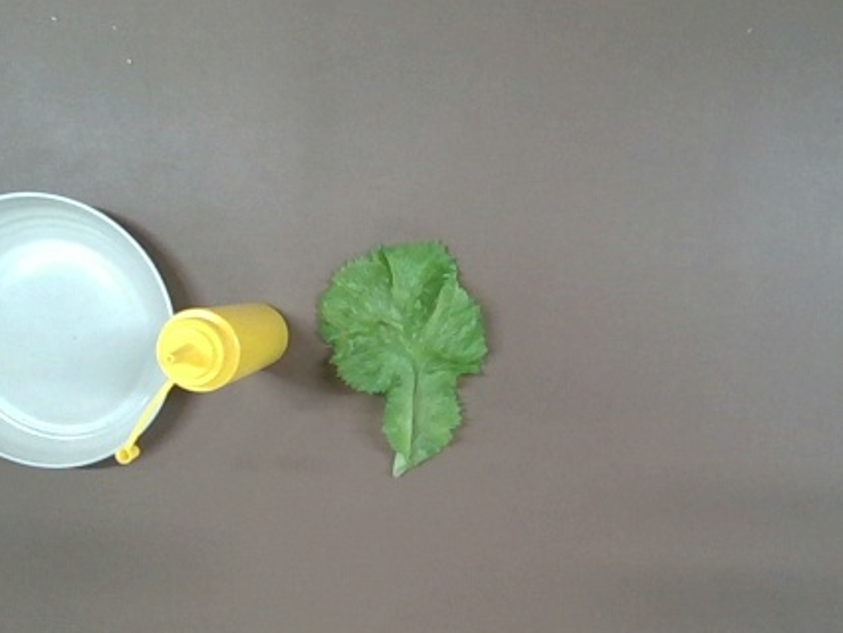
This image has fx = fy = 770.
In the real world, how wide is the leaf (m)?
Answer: 0.11 m
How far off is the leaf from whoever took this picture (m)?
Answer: 0.55 m
